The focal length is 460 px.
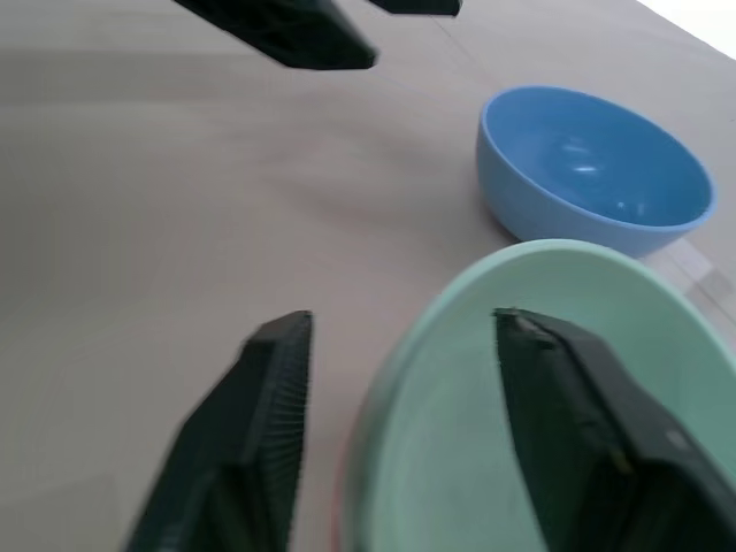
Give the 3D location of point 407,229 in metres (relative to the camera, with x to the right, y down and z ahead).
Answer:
(0.026, -0.026, 0.258)

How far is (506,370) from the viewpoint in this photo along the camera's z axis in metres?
0.09

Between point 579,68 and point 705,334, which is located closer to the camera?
point 705,334

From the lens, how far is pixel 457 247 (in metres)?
0.26

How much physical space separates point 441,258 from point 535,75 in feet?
0.93

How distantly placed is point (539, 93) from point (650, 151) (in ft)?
0.26

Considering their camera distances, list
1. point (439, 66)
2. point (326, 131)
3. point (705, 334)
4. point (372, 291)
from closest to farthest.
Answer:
point (705, 334)
point (372, 291)
point (326, 131)
point (439, 66)

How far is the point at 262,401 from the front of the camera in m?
0.07

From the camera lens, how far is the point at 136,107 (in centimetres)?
28.3

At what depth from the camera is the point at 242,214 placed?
24.1cm

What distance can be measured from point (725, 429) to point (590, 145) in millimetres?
212

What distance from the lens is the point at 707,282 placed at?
28.0 centimetres

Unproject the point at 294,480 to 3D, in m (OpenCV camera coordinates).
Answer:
(-0.012, 0.035, 0.078)

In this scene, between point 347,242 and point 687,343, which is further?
point 347,242

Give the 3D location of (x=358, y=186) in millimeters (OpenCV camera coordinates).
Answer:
(-2, -53, 272)

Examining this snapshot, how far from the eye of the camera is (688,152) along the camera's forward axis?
264 millimetres

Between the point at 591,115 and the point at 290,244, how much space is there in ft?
0.68

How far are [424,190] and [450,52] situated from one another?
213mm

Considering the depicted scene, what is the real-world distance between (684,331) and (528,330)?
0.09 metres

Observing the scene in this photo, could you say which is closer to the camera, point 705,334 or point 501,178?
point 705,334

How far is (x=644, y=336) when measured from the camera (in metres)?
0.14

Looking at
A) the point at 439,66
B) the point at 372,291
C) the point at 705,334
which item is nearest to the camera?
the point at 705,334

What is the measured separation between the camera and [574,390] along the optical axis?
0.07m
